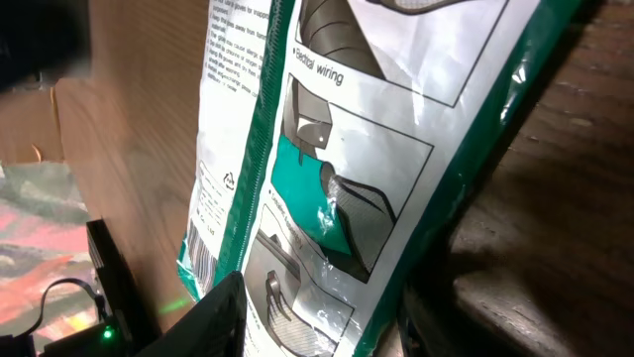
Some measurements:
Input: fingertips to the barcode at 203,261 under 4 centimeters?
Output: No
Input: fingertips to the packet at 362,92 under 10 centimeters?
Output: Yes
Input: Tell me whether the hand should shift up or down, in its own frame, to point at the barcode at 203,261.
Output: Down
